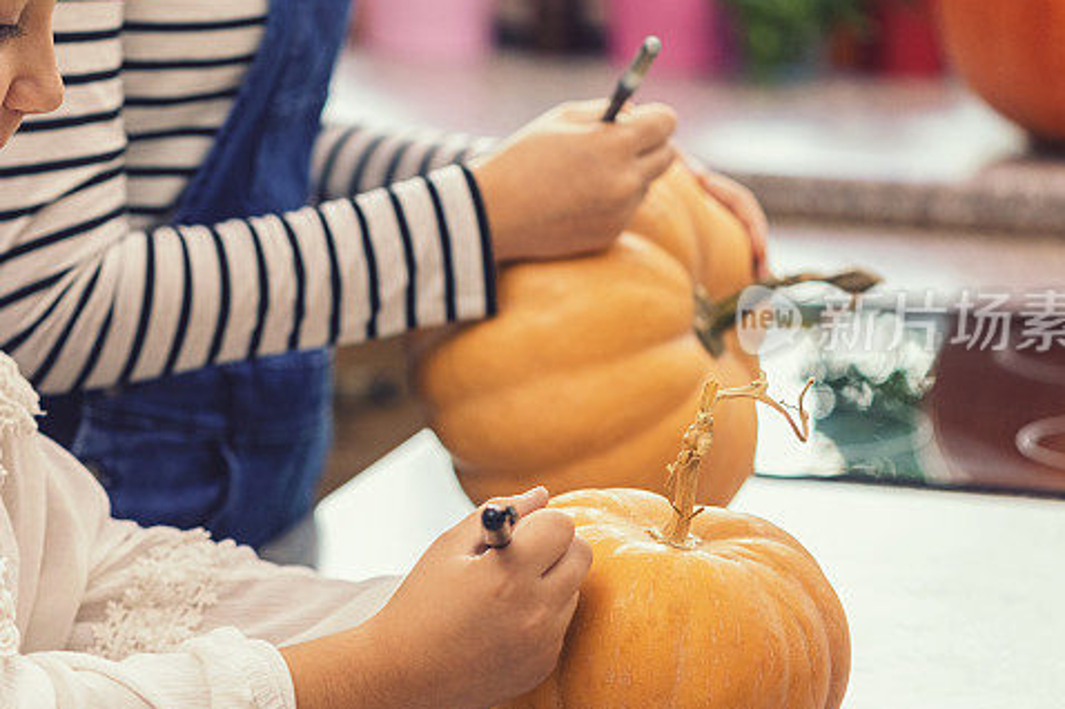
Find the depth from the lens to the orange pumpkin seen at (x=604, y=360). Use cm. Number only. 165.1
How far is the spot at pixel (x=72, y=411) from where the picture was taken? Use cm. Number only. 172.6
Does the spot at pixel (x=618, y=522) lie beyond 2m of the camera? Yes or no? no
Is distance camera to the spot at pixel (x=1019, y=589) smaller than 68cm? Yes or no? no
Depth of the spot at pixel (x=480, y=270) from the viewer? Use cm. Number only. 166.7
